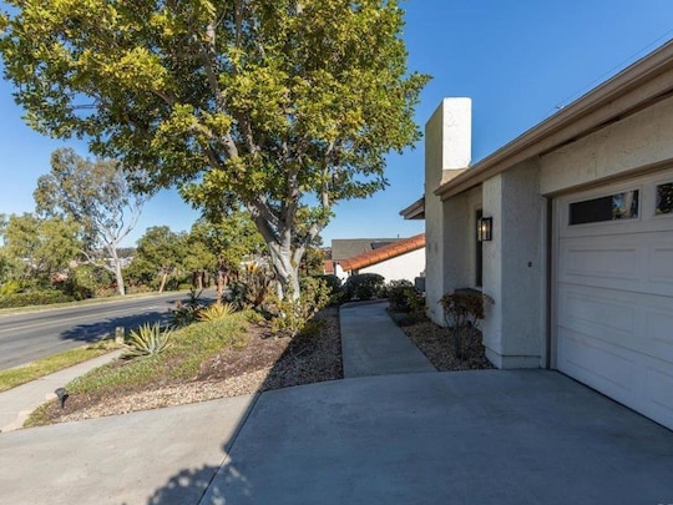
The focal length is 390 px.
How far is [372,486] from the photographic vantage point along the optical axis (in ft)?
10.3

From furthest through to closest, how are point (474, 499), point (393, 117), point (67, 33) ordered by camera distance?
1. point (393, 117)
2. point (67, 33)
3. point (474, 499)

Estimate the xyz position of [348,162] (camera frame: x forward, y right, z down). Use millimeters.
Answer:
(10346, 294, -2368)

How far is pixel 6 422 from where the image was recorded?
5.69 meters

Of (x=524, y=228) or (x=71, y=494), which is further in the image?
(x=524, y=228)

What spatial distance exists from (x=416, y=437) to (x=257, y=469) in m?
1.55

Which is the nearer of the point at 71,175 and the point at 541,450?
the point at 541,450

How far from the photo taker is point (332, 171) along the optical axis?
10237 mm

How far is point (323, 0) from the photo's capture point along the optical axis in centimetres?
666

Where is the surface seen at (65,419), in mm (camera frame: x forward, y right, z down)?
(5359, -3858, 2373)

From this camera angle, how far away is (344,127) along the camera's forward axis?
7302 mm

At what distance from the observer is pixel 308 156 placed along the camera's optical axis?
8.92 m

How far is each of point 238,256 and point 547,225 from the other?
31.0 feet

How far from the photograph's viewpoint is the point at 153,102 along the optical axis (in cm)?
815

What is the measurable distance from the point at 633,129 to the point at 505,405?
123 inches

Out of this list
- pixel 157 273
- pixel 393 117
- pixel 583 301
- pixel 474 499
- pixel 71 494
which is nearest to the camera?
pixel 474 499

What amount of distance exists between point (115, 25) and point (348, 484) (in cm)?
751

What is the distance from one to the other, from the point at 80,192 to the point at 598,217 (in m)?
38.2

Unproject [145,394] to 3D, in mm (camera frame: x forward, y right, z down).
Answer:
(6014, -3024, 2240)

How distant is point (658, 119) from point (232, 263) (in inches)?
444

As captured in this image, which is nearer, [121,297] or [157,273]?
[121,297]

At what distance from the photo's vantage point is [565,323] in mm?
5405

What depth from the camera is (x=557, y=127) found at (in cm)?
428
